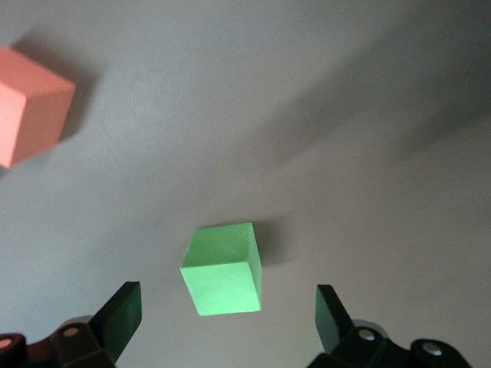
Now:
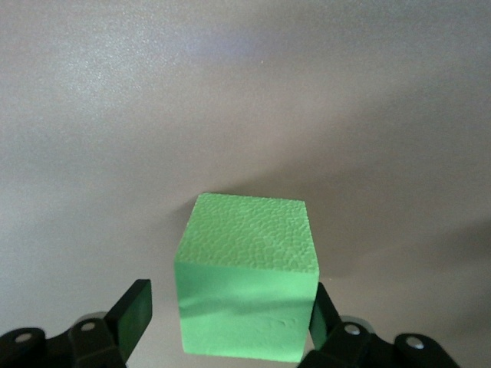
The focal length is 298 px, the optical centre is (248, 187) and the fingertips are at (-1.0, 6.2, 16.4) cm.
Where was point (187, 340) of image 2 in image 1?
[199, 309]
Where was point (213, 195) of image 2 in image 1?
[201, 230]
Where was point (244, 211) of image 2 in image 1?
[216, 235]
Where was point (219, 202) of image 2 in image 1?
[203, 232]
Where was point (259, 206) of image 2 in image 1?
[225, 231]
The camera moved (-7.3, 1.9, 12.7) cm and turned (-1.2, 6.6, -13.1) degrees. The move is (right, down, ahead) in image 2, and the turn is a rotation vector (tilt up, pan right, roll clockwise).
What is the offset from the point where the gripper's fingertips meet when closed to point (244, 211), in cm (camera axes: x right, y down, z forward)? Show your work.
Same point in image 1: (216, 235)
Lens distortion: small
Corrected for the turn = (216, 235) rotated by (1.2, -6.6, 13.1) degrees = (172, 217)
Shift in x = 172 - 244 = -72 px
Pixels from centre = 172 - 248 = -76 px
Depth = (focal length * move right - pixels from centre * move ahead) / shift = (298 * (-7.3) - (-76) * 12.7) / (-72) = (-2175.4 - (-965.2)) / (-72) = -1210.2 / (-72) = 16.8 cm
Right of the camera = (x - centre x) * depth / focal length = (244 - 248) * 16.8 / 298 = -0.2 cm
Down from the camera = (y - centre y) * depth / focal length = (211 - 187) * 16.8 / 298 = 1.4 cm
From the fingertips = (right, down, depth) - fingertips = (-0.2, 1.4, 16.8) - (-1.0, 6.2, 16.4) = (0.8, -4.8, 0.4) cm
If I closed now, would that point be between the fingertips? no
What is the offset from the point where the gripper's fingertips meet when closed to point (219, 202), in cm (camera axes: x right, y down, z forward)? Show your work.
Same point in image 1: (203, 232)
Lens distortion: small
Corrected for the turn = (203, 232) rotated by (1.2, -6.6, 13.1) degrees = (159, 211)
Shift in x = 159 - 219 = -60 px
Pixels from centre = 159 - 248 = -89 px
Depth = (focal length * move right - pixels from centre * move ahead) / shift = (298 * (-7.3) - (-89) * 12.7) / (-60) = (-2175.4 - (-1130.3)) / (-60) = -1045.1 / (-60) = 17.4 cm
Right of the camera = (x - centre x) * depth / focal length = (219 - 248) * 17.4 / 298 = -1.7 cm
Down from the camera = (y - centre y) * depth / focal length = (202 - 187) * 17.4 / 298 = 0.9 cm
From the fingertips = (right, down, depth) - fingertips = (-1.7, 0.9, 17.4) - (-1.0, 6.2, 16.4) = (-0.7, -5.3, 1.0) cm
If I closed now, would that point be between the fingertips? no
